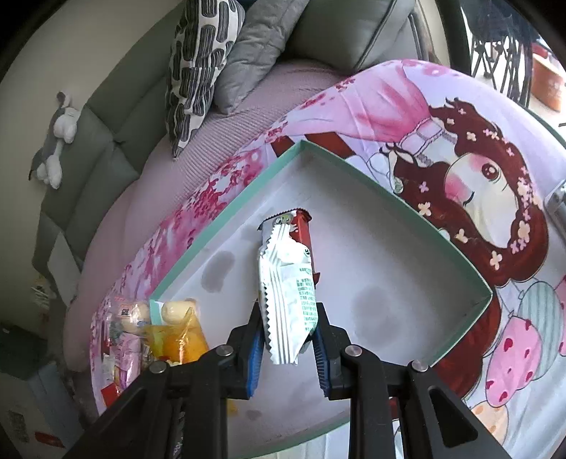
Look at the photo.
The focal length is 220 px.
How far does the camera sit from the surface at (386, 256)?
About 161 millimeters
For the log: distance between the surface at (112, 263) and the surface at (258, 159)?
About 626 millimeters
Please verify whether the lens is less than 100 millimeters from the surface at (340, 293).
No
